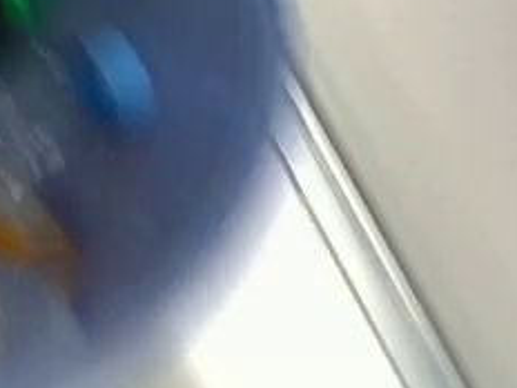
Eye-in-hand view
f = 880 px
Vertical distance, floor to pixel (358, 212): 0 centimeters
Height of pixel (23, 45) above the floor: 17 centimeters
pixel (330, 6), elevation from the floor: 5 centimeters
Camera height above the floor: 47 centimeters
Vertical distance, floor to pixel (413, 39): 10 centimeters
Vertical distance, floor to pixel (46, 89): 15 centimeters
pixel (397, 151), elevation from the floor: 3 centimeters
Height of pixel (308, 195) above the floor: 0 centimeters
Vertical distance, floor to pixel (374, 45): 7 centimeters
